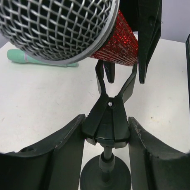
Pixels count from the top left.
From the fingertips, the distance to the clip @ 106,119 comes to 1.9 centimeters.
